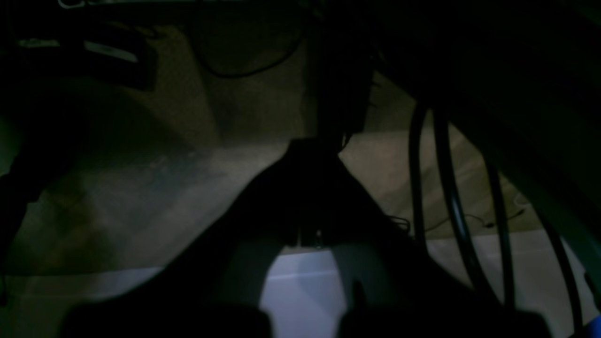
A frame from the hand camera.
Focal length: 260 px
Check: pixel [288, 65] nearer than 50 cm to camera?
No
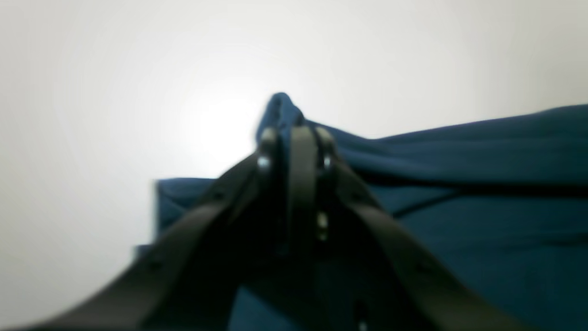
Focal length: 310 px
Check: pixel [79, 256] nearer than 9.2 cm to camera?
No
